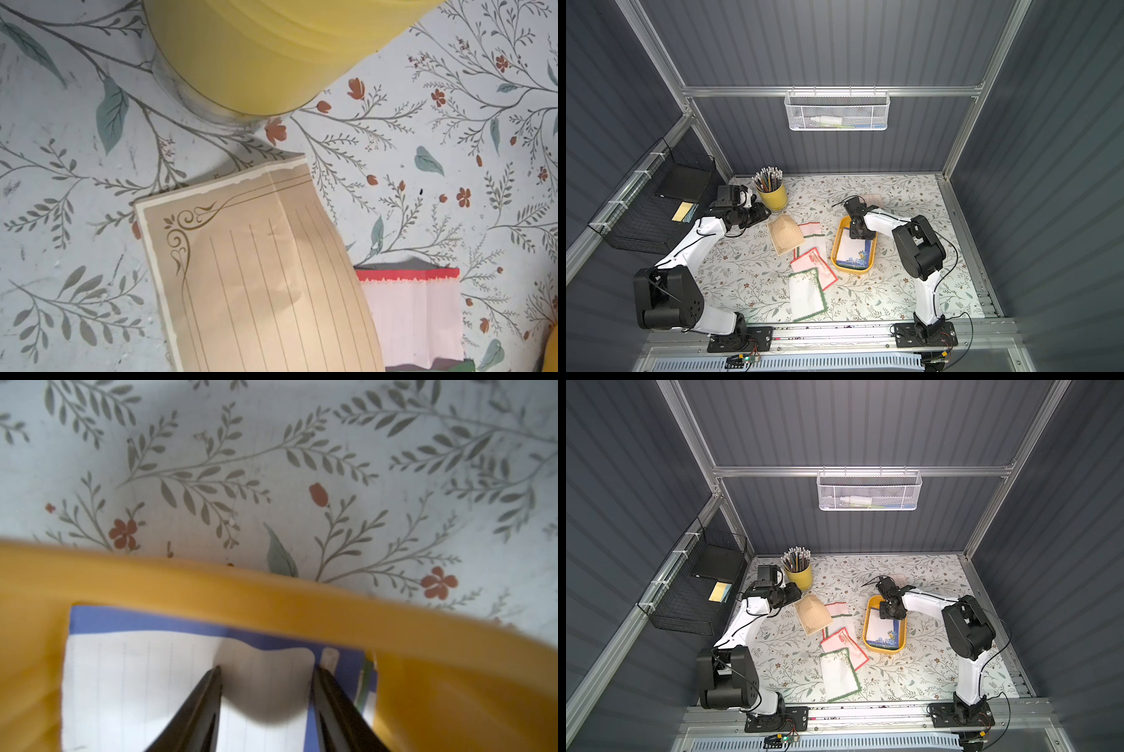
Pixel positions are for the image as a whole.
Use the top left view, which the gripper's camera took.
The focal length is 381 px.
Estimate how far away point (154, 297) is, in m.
0.214
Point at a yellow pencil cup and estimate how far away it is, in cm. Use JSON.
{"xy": [260, 8], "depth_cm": 11.3}
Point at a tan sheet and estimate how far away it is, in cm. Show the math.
Position in the image: (273, 318)
Edges: (175, 369), (369, 310)
Span in the image = √((369 − 175)² + (369 − 310)²) = 203 px
Actual span ≈ 12.6 cm
Distance = focal length × actual span ÷ span in the image = 381 × 12.6 ÷ 203 = 23.6 cm
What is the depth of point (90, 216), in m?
0.204
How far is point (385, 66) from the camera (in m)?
0.296
